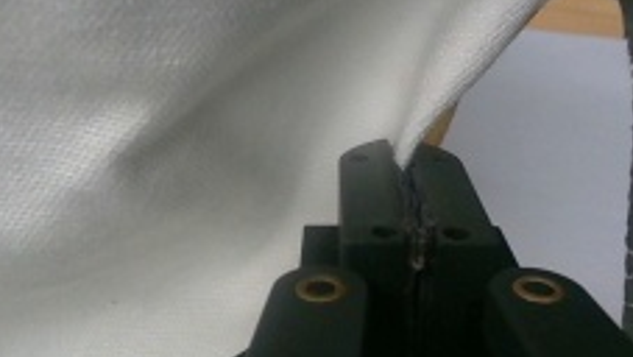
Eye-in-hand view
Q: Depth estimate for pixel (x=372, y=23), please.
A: About 111 mm.
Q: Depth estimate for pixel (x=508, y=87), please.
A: About 324 mm.
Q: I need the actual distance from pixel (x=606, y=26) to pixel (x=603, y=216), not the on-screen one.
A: About 161 mm.
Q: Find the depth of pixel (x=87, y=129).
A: About 117 mm.
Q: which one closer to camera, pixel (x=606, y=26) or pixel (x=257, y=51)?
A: Pixel (x=257, y=51).
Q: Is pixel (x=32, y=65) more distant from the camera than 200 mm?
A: Nope.
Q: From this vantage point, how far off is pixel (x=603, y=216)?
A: About 268 mm.
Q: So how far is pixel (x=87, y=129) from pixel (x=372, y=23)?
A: About 58 mm.
